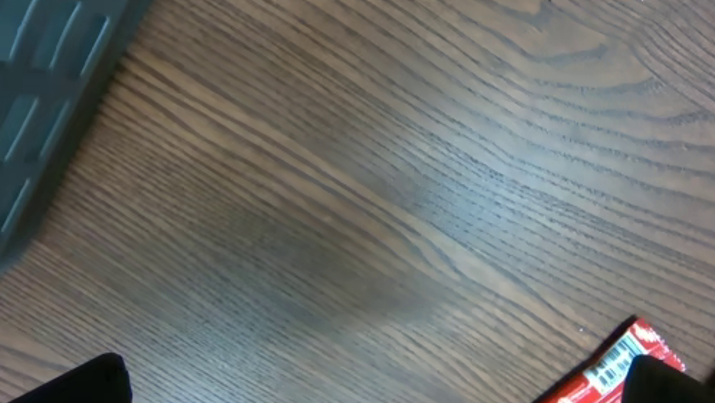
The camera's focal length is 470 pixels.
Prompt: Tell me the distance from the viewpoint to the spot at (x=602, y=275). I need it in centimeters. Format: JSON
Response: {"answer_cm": 23.8}

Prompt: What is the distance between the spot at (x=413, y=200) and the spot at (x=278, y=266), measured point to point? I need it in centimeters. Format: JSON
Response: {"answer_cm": 7.7}

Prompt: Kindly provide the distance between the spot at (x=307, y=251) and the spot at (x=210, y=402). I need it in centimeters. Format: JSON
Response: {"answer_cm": 9.8}

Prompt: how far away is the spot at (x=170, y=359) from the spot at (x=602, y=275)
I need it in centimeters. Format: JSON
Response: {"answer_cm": 23.1}

